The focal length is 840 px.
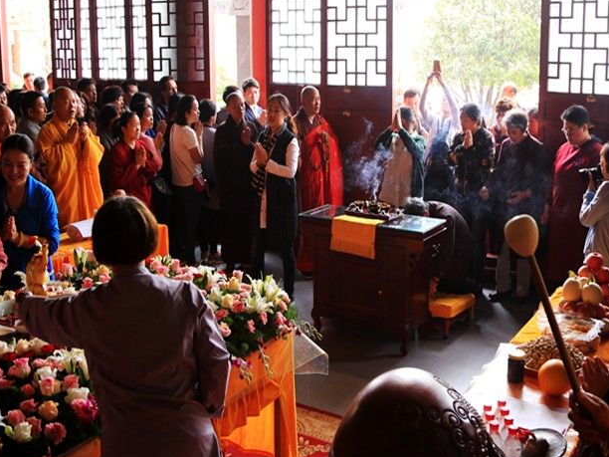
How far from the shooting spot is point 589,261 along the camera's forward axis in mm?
4389

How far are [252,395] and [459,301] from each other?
9.95 ft

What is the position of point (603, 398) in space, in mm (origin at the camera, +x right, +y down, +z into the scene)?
(862, 490, 2342)

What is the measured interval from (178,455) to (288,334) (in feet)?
4.45

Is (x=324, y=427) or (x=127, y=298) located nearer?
(x=127, y=298)

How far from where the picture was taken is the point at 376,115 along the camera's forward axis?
8.35m

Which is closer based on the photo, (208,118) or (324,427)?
(324,427)

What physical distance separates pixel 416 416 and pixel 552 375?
1.48m

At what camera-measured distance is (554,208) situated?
695cm

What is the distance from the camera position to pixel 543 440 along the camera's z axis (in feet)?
8.36

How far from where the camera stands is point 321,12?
853 centimetres

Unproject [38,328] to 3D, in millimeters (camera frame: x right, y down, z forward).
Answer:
(-777, 292, 2492)

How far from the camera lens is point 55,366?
2.99 meters

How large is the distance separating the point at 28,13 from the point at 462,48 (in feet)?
28.2

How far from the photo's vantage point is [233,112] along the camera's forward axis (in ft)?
25.2

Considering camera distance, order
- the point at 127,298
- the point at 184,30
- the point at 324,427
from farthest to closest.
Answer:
the point at 184,30 → the point at 324,427 → the point at 127,298

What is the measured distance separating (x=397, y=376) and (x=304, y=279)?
610cm

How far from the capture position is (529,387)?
3172mm

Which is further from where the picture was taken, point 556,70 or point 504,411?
point 556,70

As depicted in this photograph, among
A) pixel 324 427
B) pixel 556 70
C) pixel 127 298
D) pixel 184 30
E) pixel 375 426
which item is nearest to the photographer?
pixel 375 426

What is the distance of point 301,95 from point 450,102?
142cm

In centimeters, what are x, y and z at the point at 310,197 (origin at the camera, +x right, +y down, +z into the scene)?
(7, -30, 814)

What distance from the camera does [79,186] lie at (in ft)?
21.0
